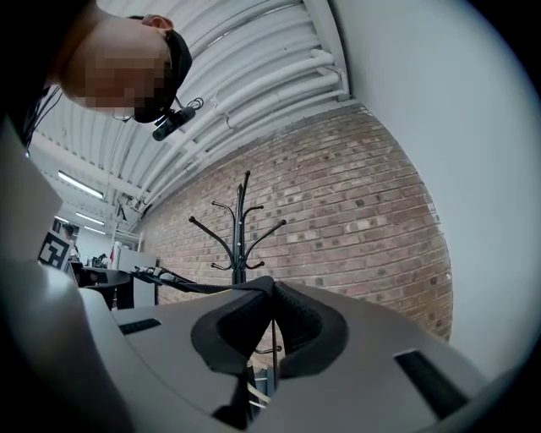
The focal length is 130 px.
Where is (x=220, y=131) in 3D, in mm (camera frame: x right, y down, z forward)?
(-482, -795, 1000)

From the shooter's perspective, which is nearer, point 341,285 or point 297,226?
point 341,285

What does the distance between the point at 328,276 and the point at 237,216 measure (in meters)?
0.501

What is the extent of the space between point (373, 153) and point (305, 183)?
471 mm

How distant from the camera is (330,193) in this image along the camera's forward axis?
26.13 inches

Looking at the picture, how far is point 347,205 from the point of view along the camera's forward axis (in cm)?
60.3

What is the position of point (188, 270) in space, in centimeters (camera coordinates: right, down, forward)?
(-75.9, 47.8, 99.2)

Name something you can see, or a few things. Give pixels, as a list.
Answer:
- strap [169, 278]

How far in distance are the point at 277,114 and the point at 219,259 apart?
1.257 meters

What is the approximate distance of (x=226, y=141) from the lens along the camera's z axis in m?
1.122

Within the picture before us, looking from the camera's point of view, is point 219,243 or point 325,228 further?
point 219,243

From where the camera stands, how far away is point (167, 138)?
3.561ft

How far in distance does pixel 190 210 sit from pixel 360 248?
153.9cm

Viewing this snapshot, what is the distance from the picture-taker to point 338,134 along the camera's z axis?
2.495ft

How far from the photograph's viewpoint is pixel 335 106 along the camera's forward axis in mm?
860

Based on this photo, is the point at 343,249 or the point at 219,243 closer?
the point at 343,249

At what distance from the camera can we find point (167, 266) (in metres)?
1.199

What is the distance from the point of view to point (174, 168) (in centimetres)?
131.3
